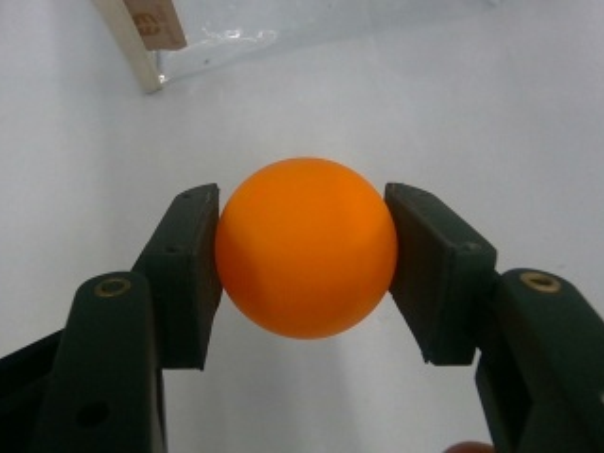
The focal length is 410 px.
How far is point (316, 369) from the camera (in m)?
0.178
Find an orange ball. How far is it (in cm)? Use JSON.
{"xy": [304, 234], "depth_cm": 8.8}
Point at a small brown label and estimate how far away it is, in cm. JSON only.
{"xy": [155, 27], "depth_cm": 16.2}
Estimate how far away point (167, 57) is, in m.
0.206
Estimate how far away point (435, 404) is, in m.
0.172
